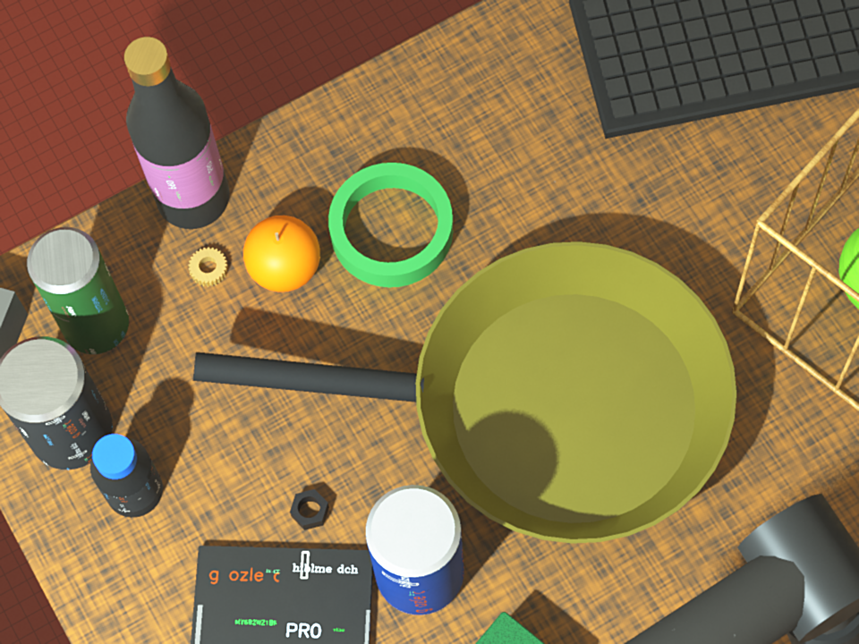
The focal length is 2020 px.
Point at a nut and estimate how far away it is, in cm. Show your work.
Location: (306, 498)
Edges: (304, 491), (313, 527)
Size in the image = sqrt((313 - 304)**2 + (527 - 491)**2) = 37 px
Physical size ~ 2.8 cm
Depth = focal length * physical size / size in the image = 2020 * 2.8 / 37 = 152.9 cm
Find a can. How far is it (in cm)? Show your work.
Location: (78, 290)
Edges: (47, 306), (110, 275)
Size in the image = sqrt((110 - 47)**2 + (306 - 275)**2) = 70 px
Physical size ~ 5.1 cm
Depth = focal length * physical size / size in the image = 2020 * 5.1 / 70 = 147.2 cm
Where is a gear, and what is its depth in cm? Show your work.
Location: (208, 276)
Edges: (190, 271), (226, 262)
Size in the image = sqrt((226 - 190)**2 + (271 - 262)**2) = 37 px
Physical size ~ 3.0 cm
Depth = focal length * physical size / size in the image = 2020 * 3.0 / 37 = 163.8 cm
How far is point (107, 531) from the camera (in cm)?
153.6
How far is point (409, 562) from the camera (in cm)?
139.3
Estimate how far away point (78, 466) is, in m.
1.546
